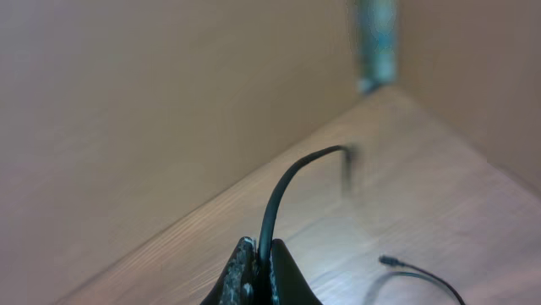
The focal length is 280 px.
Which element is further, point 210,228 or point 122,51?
point 210,228

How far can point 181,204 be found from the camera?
1.931ft

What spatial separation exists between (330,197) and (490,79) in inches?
12.03

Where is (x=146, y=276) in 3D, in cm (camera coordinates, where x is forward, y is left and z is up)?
(58.5, 26.1, -26.9)

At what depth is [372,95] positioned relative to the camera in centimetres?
60.8

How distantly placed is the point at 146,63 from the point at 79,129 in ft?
0.447

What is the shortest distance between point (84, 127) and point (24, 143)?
0.074m

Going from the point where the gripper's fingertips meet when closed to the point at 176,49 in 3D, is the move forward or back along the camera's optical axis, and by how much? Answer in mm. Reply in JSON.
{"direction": "forward", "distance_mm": 270}

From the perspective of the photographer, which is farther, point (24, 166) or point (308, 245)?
point (308, 245)

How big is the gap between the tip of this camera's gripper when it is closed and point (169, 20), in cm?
33.4

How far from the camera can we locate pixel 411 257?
428 millimetres

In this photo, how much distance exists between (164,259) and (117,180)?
223 millimetres

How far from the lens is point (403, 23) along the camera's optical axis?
46.0 centimetres

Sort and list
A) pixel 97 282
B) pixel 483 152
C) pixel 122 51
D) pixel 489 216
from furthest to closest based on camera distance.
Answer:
pixel 97 282 → pixel 483 152 → pixel 489 216 → pixel 122 51

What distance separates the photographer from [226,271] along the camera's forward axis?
7.0cm

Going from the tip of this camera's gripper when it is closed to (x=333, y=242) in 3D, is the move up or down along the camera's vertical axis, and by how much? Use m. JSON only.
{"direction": "down", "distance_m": 0.126}

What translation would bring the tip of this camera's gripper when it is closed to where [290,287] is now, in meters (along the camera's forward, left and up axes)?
(-0.033, -0.005, 0.004)

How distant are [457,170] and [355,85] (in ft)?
0.810

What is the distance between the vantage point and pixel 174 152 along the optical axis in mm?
483

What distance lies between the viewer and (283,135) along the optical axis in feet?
1.898

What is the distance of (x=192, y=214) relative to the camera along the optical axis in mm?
623

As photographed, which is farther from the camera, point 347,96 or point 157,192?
point 347,96

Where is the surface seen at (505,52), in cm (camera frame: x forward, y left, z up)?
(32.9, -28.7, 12.0)

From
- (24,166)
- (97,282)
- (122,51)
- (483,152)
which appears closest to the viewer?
(122,51)

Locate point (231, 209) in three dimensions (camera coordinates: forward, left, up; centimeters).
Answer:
(59.2, 8.0, -12.6)

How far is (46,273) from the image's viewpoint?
0.552m

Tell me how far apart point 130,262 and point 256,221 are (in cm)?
31.6
